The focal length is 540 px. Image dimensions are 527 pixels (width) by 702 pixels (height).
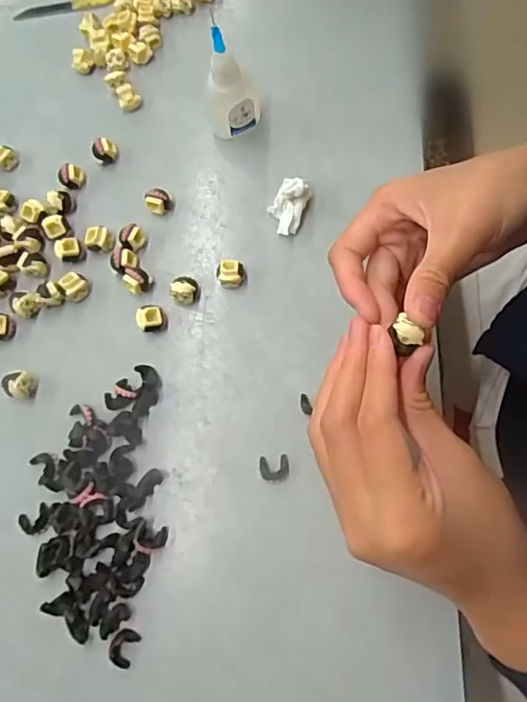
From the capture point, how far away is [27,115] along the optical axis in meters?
0.375

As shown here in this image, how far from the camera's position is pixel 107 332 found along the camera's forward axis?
33.9 cm

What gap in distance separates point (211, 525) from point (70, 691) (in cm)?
9.7

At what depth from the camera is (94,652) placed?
30.4 cm

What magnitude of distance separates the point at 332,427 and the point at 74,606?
0.171 meters

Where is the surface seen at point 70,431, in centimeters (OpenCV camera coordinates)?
(-10.8, 4.2, 32.5)

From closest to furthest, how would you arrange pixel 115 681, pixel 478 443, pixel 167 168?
pixel 115 681, pixel 167 168, pixel 478 443

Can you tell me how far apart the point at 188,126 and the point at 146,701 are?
0.328 meters

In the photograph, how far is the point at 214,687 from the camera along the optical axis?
0.304 m

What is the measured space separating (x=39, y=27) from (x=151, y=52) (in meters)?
0.094

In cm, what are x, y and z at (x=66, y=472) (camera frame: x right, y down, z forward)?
(-10.6, 6.3, 31.9)

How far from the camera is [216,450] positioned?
32.3cm

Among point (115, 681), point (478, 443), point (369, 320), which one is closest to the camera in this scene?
point (369, 320)

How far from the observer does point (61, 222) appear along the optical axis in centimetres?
34.3

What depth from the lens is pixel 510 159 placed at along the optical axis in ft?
0.848

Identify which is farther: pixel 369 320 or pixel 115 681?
pixel 115 681

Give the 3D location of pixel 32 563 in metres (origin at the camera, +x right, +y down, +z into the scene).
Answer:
(-0.119, 0.107, 0.315)

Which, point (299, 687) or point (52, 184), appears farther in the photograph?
point (52, 184)

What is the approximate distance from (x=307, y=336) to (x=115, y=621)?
17.7cm

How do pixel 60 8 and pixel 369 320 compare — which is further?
pixel 60 8

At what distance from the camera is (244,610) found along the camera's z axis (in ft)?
1.018

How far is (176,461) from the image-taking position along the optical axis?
32.3 cm

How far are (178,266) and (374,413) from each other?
0.170 m
